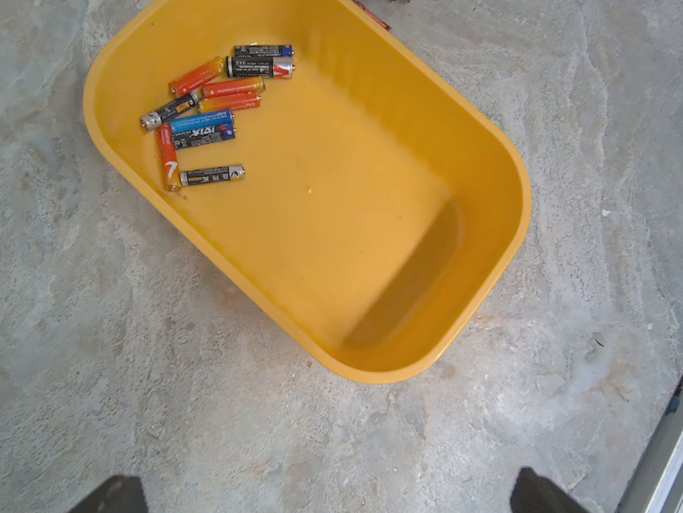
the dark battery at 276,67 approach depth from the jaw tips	25.5 cm
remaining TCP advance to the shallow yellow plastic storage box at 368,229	19.7 cm
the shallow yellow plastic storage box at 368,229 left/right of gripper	Right
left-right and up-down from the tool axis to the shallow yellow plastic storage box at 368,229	Right: 2.4 cm and down: 2.4 cm
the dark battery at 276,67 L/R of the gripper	Left
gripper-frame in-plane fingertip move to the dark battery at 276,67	Left: 4.1 cm and up: 6.9 cm
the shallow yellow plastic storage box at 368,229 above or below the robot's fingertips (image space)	Above
